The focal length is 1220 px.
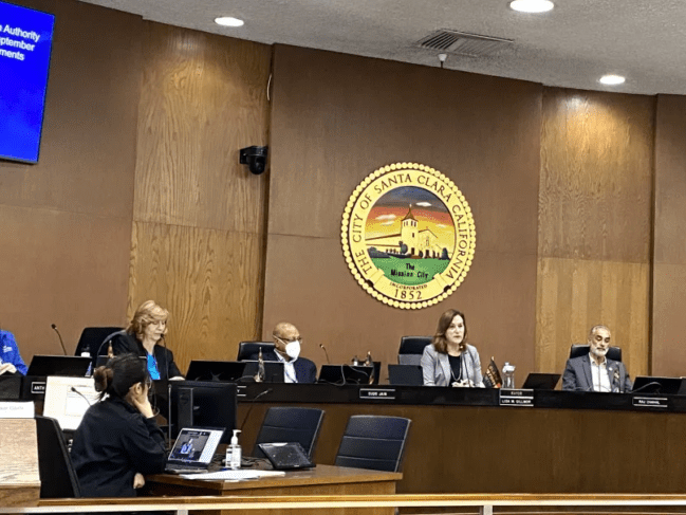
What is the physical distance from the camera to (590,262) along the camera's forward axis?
991cm

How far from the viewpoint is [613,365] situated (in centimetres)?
819

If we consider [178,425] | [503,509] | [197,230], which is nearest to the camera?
[178,425]

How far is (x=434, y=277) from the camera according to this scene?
31.0 ft

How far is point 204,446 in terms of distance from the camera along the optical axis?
16.2ft

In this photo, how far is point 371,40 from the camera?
29.0 feet

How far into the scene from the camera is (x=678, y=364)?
389 inches

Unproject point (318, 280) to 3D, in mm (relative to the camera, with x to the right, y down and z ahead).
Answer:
(-178, 172, 9078)

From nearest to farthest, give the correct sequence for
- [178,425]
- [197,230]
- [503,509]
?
[178,425]
[503,509]
[197,230]

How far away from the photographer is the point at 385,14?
8.18 m

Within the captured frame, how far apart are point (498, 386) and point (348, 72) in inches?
111

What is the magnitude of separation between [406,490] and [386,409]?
47cm

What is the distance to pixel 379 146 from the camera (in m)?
9.31

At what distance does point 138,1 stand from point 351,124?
1.90 m

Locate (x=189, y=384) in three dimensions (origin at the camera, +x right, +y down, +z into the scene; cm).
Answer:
(-67, 56, 545)

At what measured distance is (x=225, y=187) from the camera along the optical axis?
29.2ft

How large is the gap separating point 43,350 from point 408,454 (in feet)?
8.47

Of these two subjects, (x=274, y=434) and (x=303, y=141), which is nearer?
(x=274, y=434)

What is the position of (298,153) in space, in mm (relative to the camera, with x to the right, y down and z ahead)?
(-324, -762, 9046)

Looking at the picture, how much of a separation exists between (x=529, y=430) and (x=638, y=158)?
12.3 ft

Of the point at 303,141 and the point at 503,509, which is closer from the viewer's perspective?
the point at 503,509

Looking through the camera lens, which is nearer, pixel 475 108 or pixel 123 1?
pixel 123 1

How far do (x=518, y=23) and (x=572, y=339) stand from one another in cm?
286
